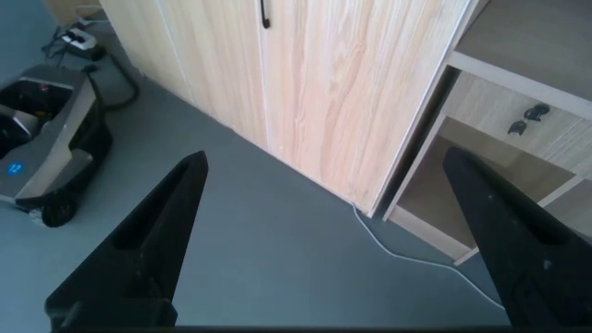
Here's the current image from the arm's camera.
I want the depth gap: how far behind point (395, 138) is point (429, 251) in inches? Leave out the unit. -> 13.0
quick q: point (151, 178) farther from cam than point (176, 30)? -> yes
What distance is point (441, 259) from the camera at in inches? Leave out the unit. -> 42.3
Can you tell how far point (131, 150) is from the camera in inches? Leave out the unit. -> 48.5
